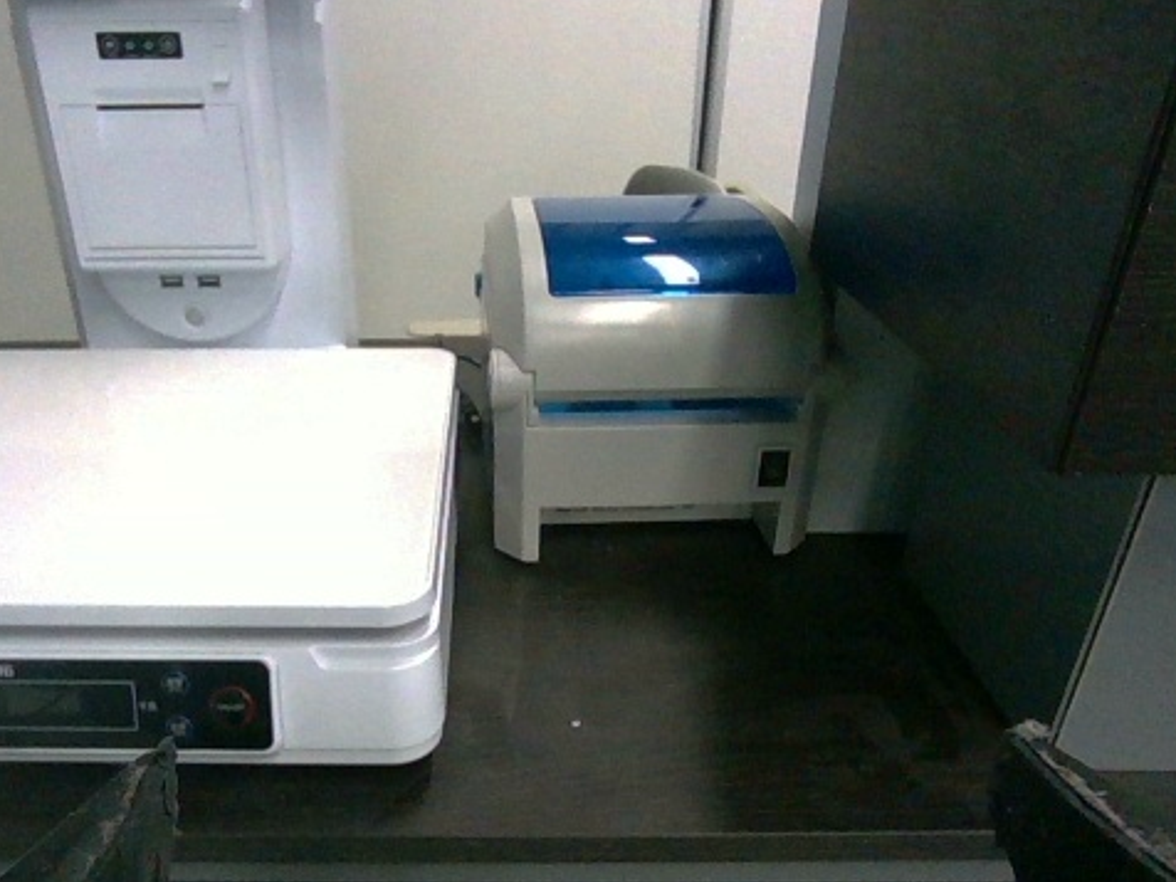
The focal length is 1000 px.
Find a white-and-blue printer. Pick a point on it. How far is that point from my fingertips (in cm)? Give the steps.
Where the fingertips would meet: pixel (567, 780), depth ≈ 10.1 cm
White-and-blue printer: pixel (651, 319), depth ≈ 48.9 cm
Forward = object depth − fingertip depth = 48.9 − 10.1 = 38.8 cm
Right of the fingertips ≈ 7.5 cm
Down from the fingertips ≈ -13.8 cm
Straight-line distance = √(forward² + right² + down²) = √(38.8² + 7.5² + (-13.8)²) = 41.9 cm
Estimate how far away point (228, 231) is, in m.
0.604
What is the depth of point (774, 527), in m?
0.554
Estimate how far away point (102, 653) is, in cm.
36.3
